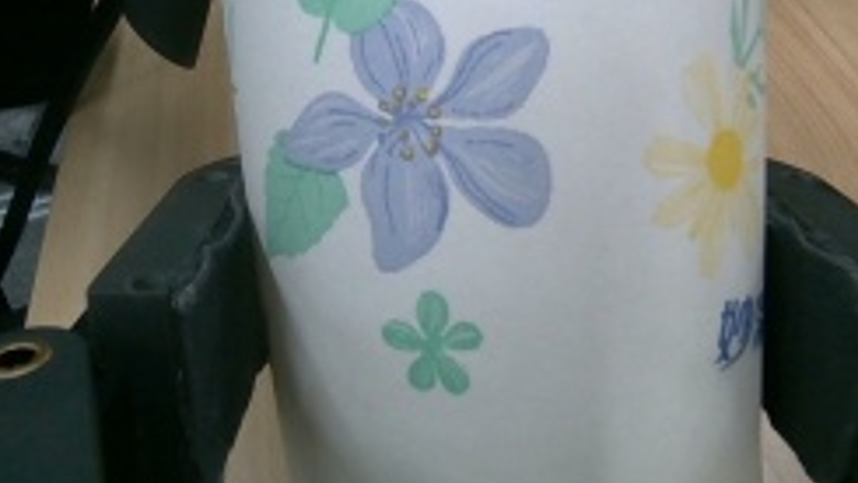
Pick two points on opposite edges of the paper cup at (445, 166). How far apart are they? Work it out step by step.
Real size ≈ 4.9 cm
Edges: (246, 166), (761, 166)
Size in the image = 761 − 246 = 515 px
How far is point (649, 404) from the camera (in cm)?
6.7
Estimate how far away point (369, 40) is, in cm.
6.2
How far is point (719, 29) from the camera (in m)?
0.06
